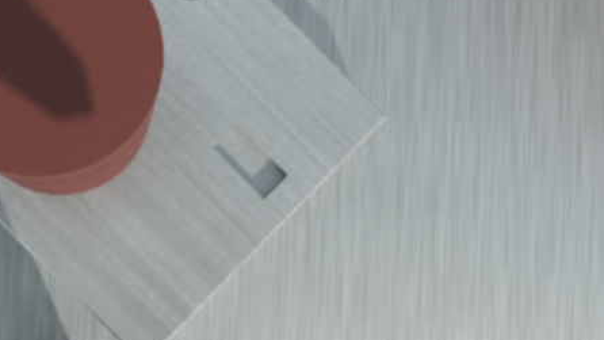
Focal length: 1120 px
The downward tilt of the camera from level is 80 deg.
